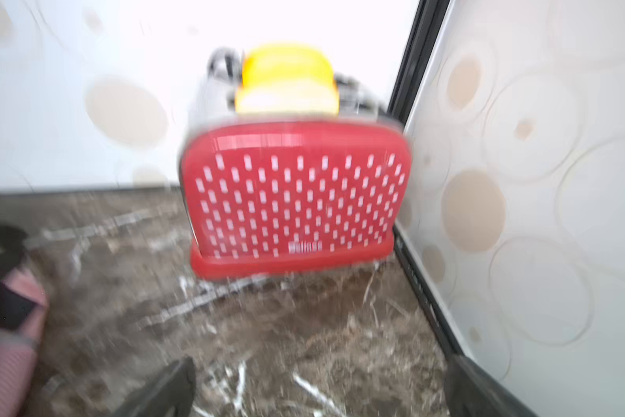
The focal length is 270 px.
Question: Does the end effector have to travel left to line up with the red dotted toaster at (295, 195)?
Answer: Yes.

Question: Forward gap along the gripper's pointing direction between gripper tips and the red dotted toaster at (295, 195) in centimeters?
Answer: Approximately 19.6 cm.

